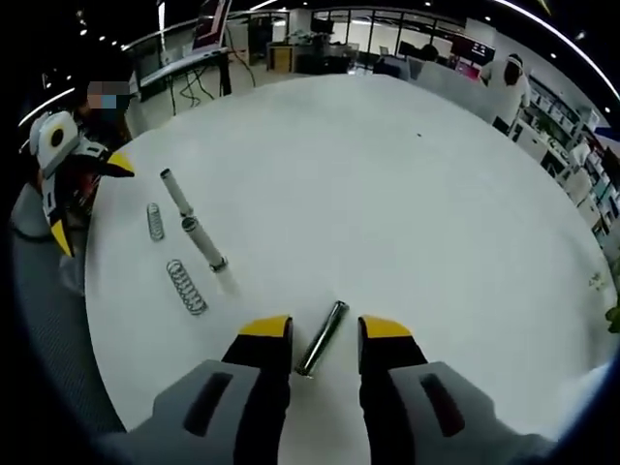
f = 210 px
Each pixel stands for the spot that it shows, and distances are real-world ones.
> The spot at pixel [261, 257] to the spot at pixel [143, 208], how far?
~7.6 inches
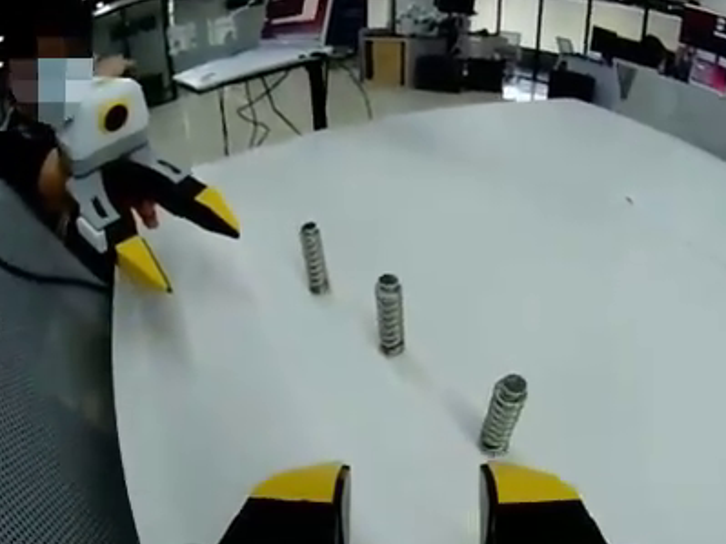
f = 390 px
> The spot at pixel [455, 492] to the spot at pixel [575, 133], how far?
~29.6 inches
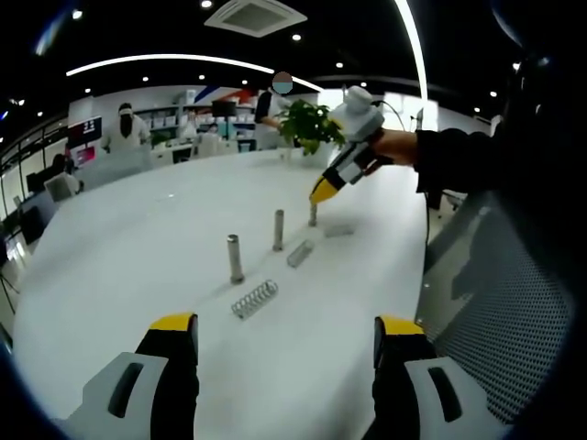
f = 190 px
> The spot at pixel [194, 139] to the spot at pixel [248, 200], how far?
~103.2 inches
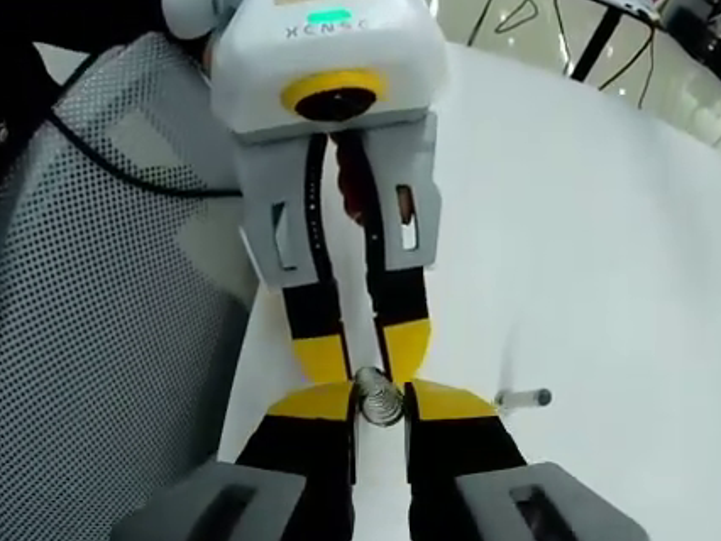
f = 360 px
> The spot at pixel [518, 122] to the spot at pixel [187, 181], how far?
~13.7 inches
